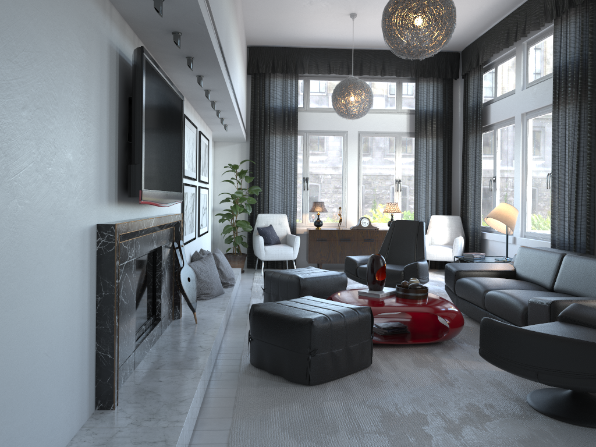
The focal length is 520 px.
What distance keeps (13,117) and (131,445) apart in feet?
3.86

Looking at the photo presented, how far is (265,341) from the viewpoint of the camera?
3.04 metres

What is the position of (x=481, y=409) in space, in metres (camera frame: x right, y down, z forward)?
(0.90, 1.01, 2.52)

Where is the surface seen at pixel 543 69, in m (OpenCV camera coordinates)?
(2.75, -1.49, 5.78)

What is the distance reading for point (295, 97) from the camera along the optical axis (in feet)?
25.1

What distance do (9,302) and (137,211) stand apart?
4.59 ft

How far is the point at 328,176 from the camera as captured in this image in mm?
7851

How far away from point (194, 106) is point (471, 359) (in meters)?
3.20

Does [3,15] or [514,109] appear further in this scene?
[514,109]

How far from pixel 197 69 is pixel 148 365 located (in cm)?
189

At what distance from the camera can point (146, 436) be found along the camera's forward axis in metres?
1.89

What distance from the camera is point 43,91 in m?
1.60

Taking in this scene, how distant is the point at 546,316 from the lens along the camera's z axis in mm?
3164

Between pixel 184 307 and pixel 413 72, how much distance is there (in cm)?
529

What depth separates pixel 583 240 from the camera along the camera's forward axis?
4813 millimetres

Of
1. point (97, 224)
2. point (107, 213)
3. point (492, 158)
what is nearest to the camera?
point (97, 224)

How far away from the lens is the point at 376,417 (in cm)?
245

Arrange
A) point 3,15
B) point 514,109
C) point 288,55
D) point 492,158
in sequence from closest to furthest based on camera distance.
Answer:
1. point 3,15
2. point 514,109
3. point 492,158
4. point 288,55

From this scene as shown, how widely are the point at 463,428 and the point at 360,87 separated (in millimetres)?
4487

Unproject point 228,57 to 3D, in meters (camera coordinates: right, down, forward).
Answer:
(-0.54, -1.13, 4.04)

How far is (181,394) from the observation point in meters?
2.30

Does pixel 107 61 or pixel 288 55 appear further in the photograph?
pixel 288 55
